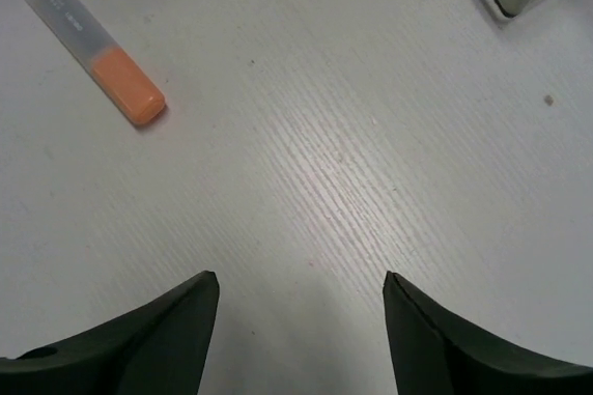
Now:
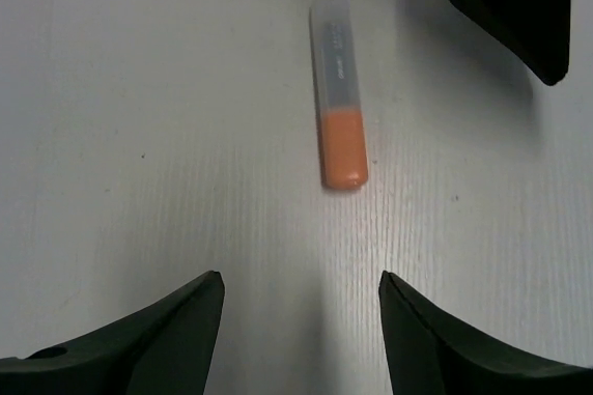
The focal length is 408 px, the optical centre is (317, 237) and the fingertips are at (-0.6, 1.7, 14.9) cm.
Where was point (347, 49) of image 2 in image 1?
[73, 4]
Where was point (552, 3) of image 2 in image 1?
out of view
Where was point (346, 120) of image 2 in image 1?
[109, 59]
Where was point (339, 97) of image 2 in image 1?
[92, 46]
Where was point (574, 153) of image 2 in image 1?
out of view
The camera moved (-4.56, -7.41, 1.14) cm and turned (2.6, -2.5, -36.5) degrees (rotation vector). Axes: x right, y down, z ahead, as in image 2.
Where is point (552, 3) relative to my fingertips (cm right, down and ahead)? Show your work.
Same point in image 1: out of view, so can't triangulate
Estimated depth ≈ 21.6 cm
Right of the camera ≈ 12.6 cm
Down from the camera ≈ -12.6 cm
From the fingertips = (right, down, depth) - fingertips = (12.6, -12.6, 21.6) - (-0.6, 1.7, 14.9) = (13.2, -14.3, 6.7) cm
Between the fingers? no
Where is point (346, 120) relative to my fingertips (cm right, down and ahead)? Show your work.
Same point in image 1: (109, 59)
Lens distortion: small
Without the rotation = (109, 59) rotated by (-2.6, 2.5, 36.5) degrees = (269, 2)
Parallax in y = 2 - 120 = -118 px
Pixels from centre = 2 - 237 = -235 px
Depth = (focal length × move down - pixels from centre × move ahead) / parallax = (408 × (-7.41) - (-235) × 1.14) / (-118) = (-3023.28 - (-267.9)) / (-118) = -2755.38 / (-118) = 23.4 cm
Right of the camera = (x - centre x) × depth / focal length = (346 - 317) × 23.4 / 408 = 1.7 cm
Down from the camera = (y - centre y) × depth / focal length = (120 - 237) × 23.4 / 408 = -6.7 cm
From the fingertips = (right, down, depth) - fingertips = (1.7, -6.7, 23.4) - (-0.6, 1.7, 14.9) = (2.3, -8.4, 8.5) cm
Between the fingers? no
